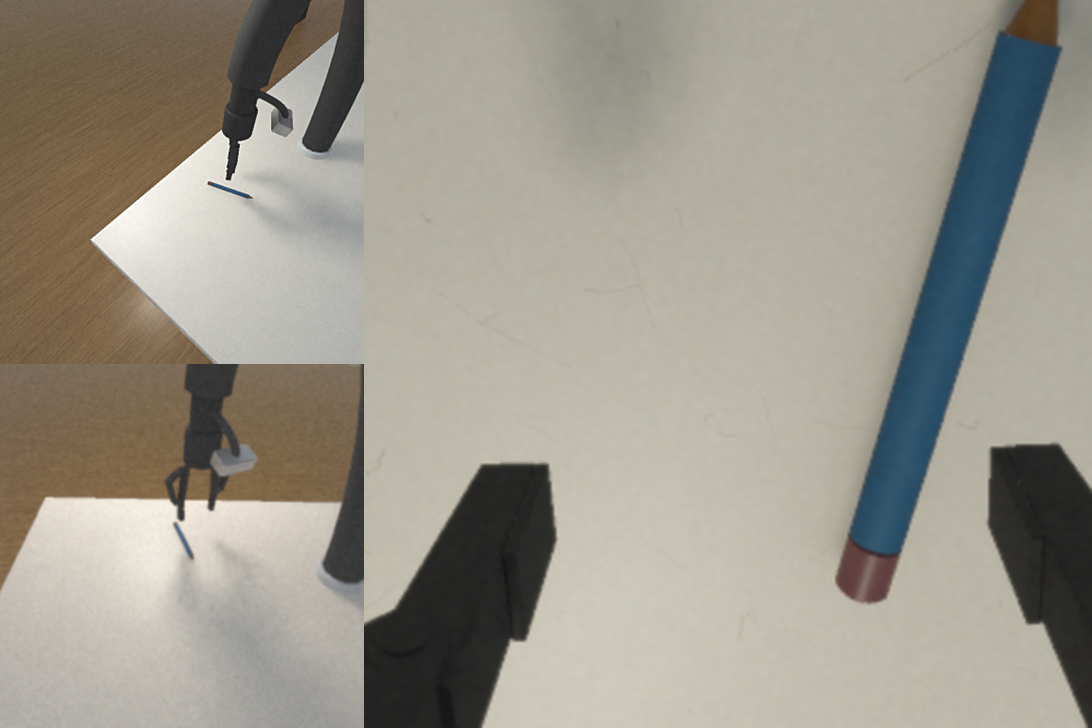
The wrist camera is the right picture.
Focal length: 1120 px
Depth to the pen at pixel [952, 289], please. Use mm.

around 191 mm

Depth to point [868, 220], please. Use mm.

around 197 mm

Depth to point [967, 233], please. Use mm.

around 187 mm

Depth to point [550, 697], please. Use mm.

around 238 mm

